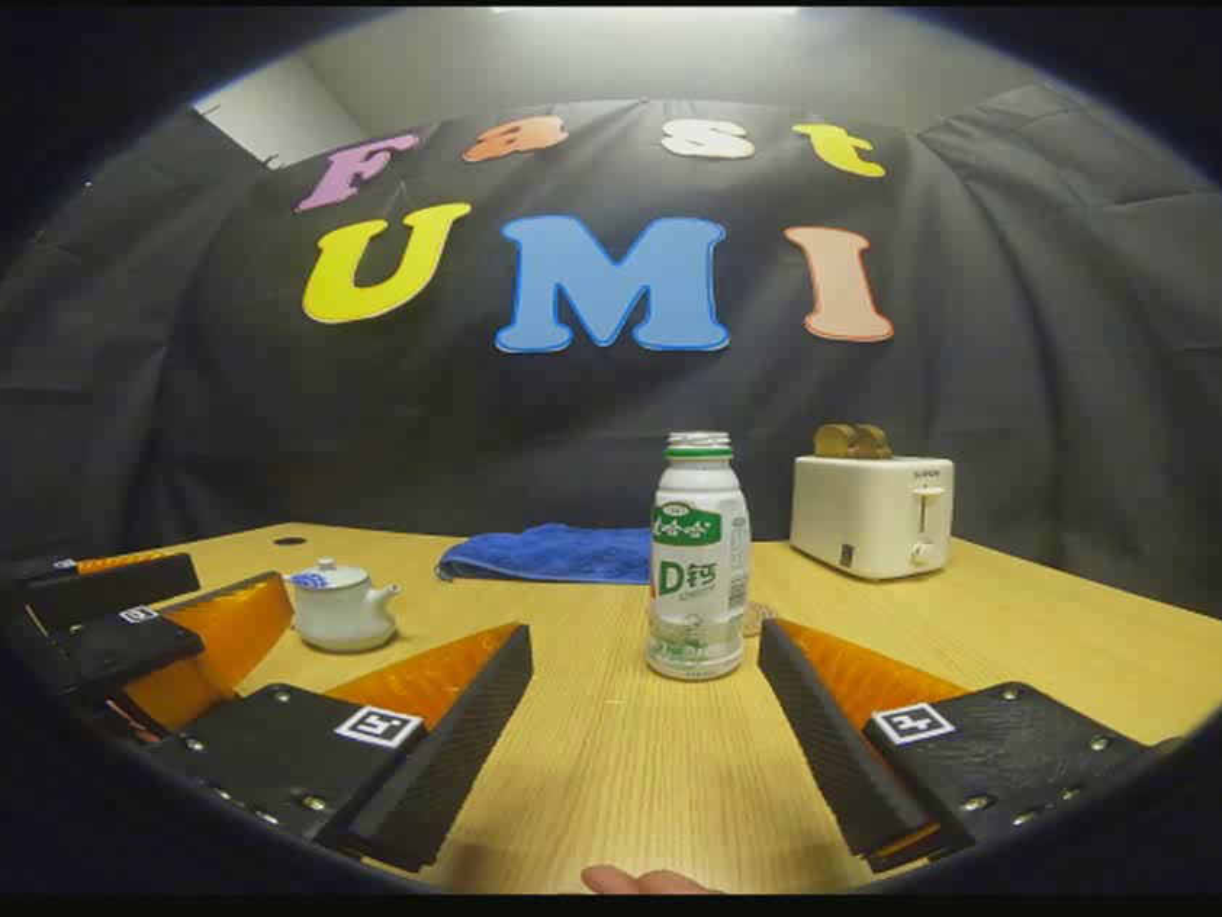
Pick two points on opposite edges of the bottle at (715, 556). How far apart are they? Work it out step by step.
Actual span ≈ 6.3 cm
Endpoints: (650, 555), (751, 557)
Span in pixels = sqrt((751 - 650)^2 + (557 - 555)^2) = 101 px
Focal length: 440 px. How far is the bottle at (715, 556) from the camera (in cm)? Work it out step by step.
Distance from the camera = focal length * actual span / span in pixels = 440 * 6.3 / 101 = 27.4 cm
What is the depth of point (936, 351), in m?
0.60
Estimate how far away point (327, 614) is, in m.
0.25
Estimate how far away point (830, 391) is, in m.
0.62
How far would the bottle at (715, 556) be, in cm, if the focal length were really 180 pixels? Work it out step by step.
Distance from the camera = focal length * actual span / span in pixels = 180 * 6.3 / 101 = 11.2 cm
